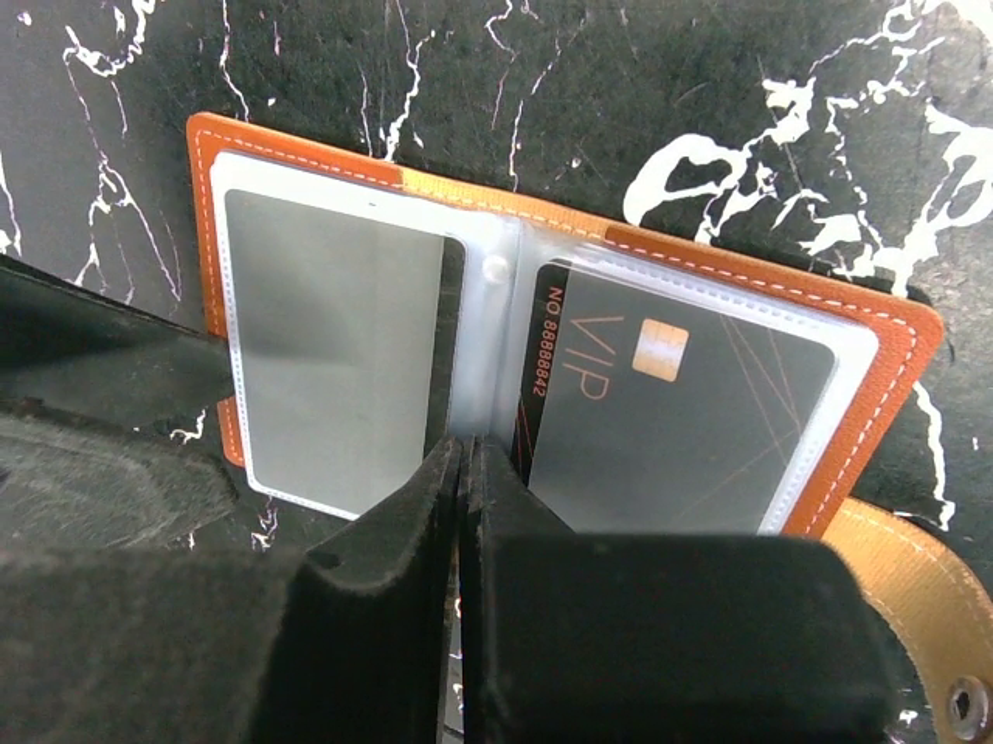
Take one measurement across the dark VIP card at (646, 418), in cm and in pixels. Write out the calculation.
Real span ≈ 5.3 cm
Edge pixels: (522, 382), (788, 461)
Span in the image = √((788 - 522)² + (461 - 382)²) = 277 px
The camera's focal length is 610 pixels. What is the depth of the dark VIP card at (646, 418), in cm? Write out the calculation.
Distance from the camera = focal length × real span / span in the image = 610 × 5.3 / 277 = 11.7 cm
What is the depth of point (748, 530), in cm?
12.2
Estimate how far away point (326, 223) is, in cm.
13.0
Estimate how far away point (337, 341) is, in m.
0.144
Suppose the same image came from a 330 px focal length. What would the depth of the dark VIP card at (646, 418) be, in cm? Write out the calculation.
Distance from the camera = focal length × real span / span in the image = 330 × 5.3 / 277 = 6.3 cm
